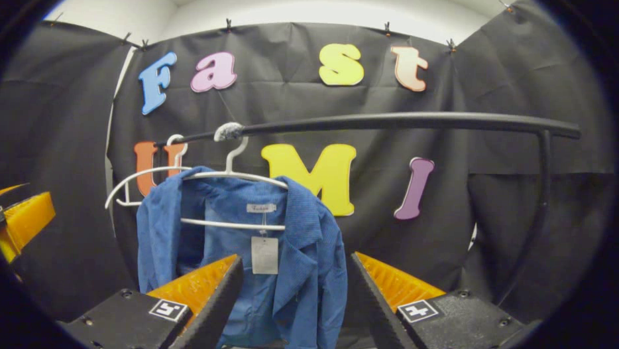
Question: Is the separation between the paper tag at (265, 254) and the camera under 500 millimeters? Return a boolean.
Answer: true

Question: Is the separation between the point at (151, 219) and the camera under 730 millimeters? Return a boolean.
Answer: true

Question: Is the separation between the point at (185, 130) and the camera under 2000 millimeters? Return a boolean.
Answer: true

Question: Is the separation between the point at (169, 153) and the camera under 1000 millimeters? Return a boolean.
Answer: true

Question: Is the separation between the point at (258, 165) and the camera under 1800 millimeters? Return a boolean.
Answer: true

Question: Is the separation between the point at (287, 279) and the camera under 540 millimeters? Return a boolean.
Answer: true

